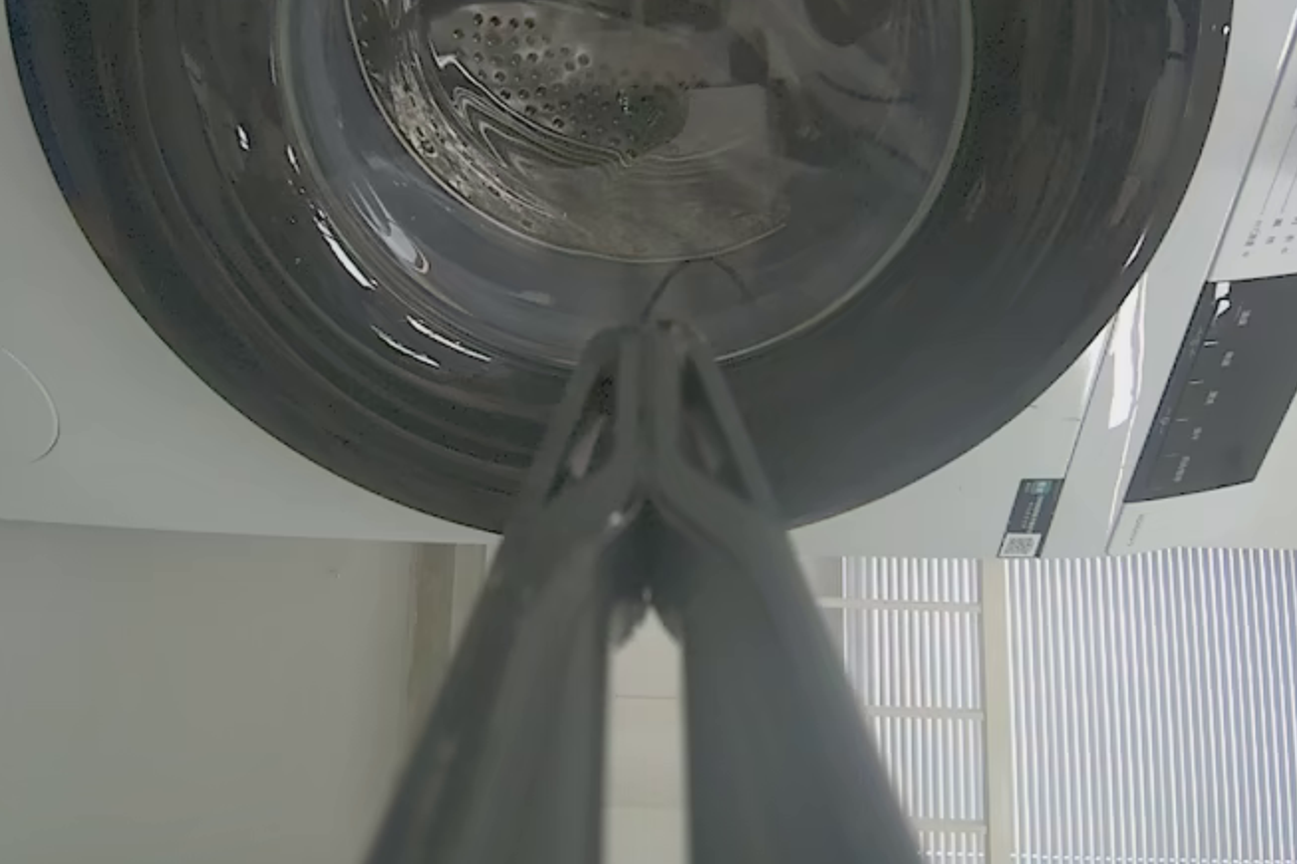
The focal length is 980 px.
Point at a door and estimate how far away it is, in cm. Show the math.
Pixel: (126, 104)
Endpoints: (18, 70), (1218, 70)
Apparent size = 1218 - 18 = 1200 px
True size ≈ 49.1 cm
Distance = focal length × true size / apparent size = 980 × 49.1 / 1200 = 40.1 cm
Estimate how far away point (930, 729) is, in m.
1.896
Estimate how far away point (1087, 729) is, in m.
1.883
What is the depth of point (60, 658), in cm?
79.5
